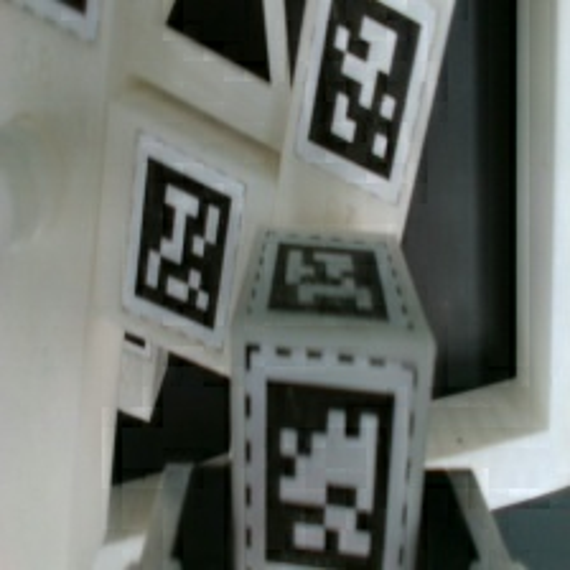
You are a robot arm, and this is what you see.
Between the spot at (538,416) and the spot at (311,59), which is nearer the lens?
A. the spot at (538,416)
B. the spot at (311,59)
B.
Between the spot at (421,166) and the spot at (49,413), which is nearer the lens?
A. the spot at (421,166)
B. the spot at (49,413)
B.
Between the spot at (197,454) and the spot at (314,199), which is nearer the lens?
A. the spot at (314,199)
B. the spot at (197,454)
A.
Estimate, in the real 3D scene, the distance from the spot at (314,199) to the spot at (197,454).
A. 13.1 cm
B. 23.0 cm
A.
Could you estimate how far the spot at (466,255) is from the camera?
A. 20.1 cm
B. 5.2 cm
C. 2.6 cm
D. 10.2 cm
A.
